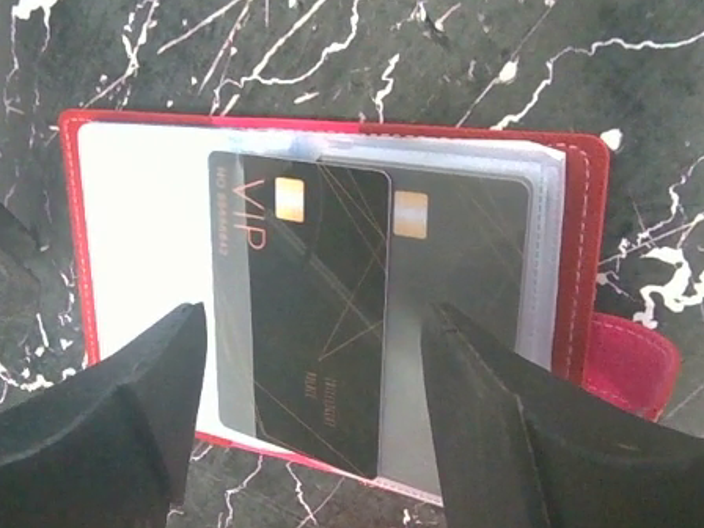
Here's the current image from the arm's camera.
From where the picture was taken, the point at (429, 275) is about 0.160 metres away.
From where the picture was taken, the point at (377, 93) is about 0.167 metres away.
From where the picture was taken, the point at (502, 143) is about 0.149 metres away.
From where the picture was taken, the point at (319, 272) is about 0.176 metres away.
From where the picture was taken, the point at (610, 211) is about 0.153 metres away.
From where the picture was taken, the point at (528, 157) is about 0.145 metres away.
